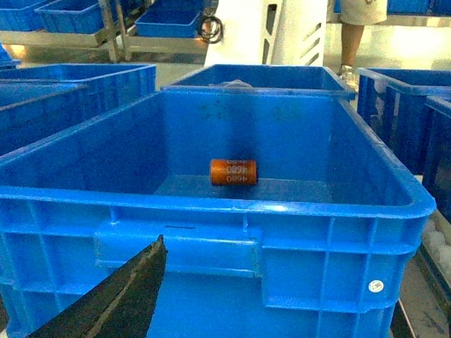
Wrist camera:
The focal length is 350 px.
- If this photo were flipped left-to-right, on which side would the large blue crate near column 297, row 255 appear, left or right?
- left
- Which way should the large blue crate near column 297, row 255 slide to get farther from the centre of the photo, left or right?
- right
